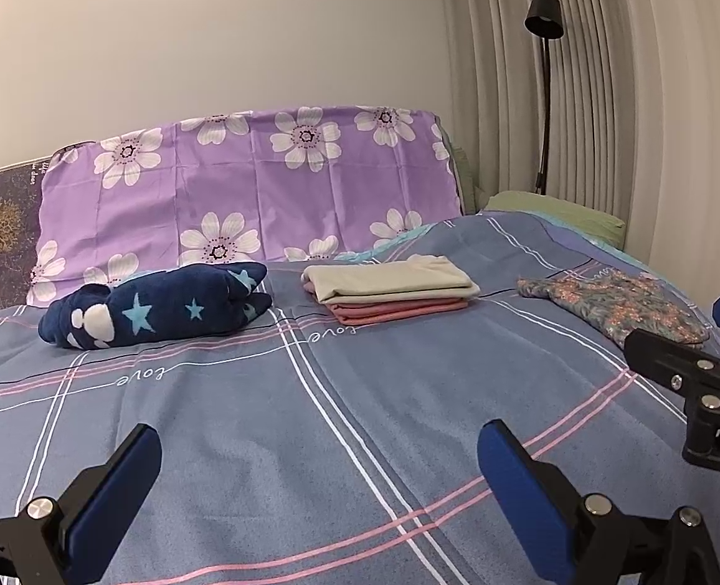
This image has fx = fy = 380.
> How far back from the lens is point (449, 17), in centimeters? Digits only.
143.5
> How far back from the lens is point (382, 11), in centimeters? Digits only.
134.1
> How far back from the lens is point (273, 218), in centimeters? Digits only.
112.5
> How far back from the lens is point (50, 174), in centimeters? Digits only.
90.2
